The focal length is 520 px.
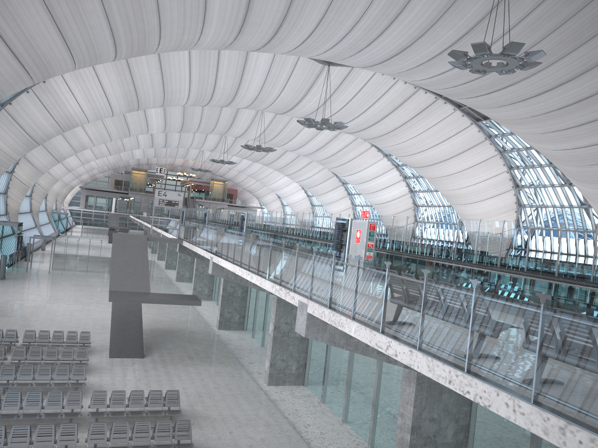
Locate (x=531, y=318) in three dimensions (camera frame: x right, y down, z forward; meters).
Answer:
(2.26, 0.92, 5.02)

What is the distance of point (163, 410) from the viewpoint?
52.0 ft

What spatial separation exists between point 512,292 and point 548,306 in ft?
1.56

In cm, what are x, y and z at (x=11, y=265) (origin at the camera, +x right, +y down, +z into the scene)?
(-2419, 352, 4365)

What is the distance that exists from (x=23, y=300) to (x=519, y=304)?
33147 millimetres

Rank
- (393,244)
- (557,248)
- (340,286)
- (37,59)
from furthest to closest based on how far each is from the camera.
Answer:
1. (37,59)
2. (393,244)
3. (557,248)
4. (340,286)

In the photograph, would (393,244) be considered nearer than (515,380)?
No

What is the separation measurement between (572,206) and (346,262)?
43.9m

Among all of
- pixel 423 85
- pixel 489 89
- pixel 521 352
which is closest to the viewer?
pixel 521 352

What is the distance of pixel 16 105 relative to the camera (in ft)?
118

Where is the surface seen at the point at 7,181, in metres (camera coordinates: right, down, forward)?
(-29.90, -4.40, 53.09)

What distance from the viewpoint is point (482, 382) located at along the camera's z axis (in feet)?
18.3

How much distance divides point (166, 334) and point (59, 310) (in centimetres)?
780

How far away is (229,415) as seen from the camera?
16.9 meters

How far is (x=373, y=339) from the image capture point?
7.84m

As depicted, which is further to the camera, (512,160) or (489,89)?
(512,160)

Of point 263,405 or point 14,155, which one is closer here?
point 263,405

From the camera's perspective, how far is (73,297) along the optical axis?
34859 millimetres

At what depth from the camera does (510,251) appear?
13854 millimetres

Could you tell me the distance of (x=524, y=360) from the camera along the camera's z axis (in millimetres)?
5053

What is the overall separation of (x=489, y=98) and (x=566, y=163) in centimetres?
948

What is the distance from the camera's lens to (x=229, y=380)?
20.7m

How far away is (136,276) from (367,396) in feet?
39.2
